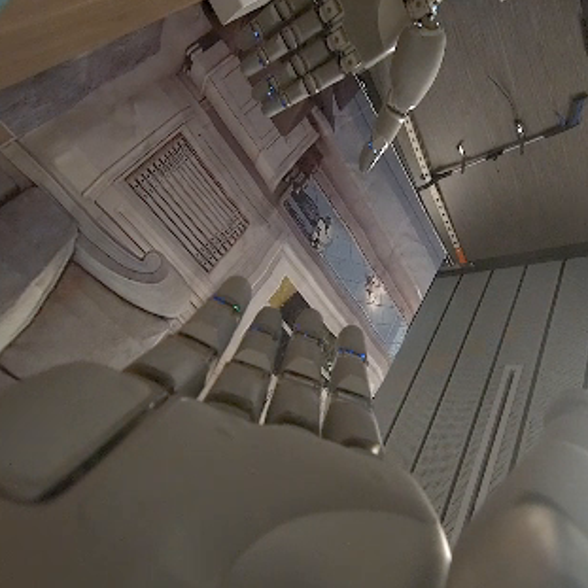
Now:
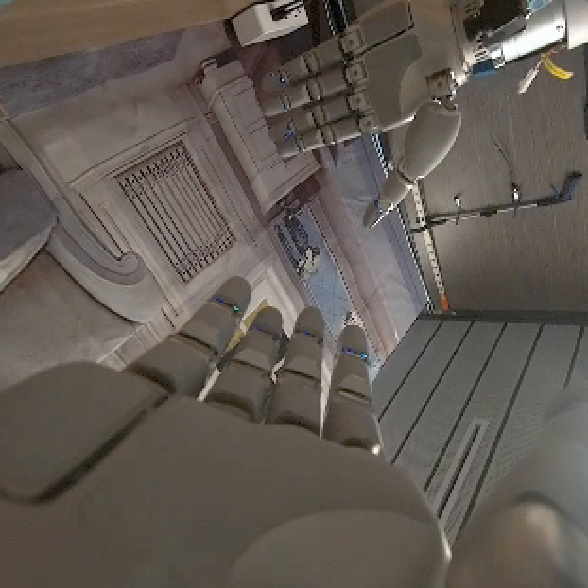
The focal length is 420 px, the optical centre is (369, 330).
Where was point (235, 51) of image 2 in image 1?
[217, 32]
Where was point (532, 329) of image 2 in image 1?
[554, 267]
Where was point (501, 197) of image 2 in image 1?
[505, 136]
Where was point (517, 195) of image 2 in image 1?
[521, 131]
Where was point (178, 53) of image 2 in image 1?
[163, 44]
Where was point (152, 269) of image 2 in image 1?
[174, 264]
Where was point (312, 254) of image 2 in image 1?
[324, 224]
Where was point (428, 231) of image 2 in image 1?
[434, 186]
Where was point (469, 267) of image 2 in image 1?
[482, 215]
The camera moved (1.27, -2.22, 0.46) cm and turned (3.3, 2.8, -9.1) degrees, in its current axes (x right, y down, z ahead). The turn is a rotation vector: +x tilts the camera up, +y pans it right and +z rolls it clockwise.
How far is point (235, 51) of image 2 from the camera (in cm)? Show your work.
Same point in image 1: (217, 32)
Lens distortion: small, but non-square pixels can throw off triangulation
Estimated depth ≈ 75.5 cm
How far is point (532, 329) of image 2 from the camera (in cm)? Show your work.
Same point in image 1: (554, 267)
Lens distortion: small
With the camera's turn undone = (554, 267) rotated by (-3.3, -2.8, 9.1) degrees = (535, 320)
Shift in y = 320 − 329 = -9 px, too small to triangulate
Estimated depth ≈ 175.1 cm
